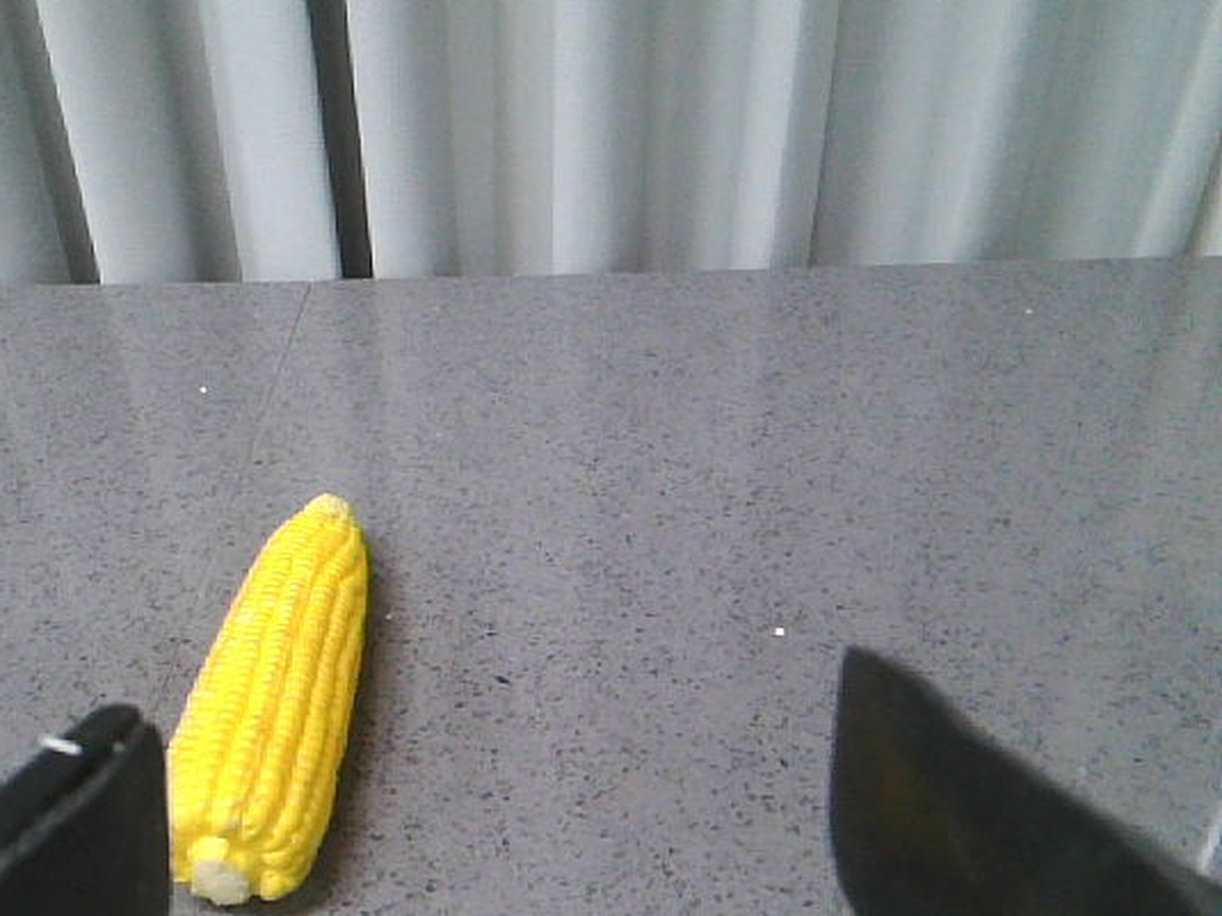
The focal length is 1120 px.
### After mirroring the image top-to-bottom, is the corn on the left or right side?
left

### Suppose the photo fades out column by column, beginning on the left. Is the corn gone before the middle of the picture?
yes

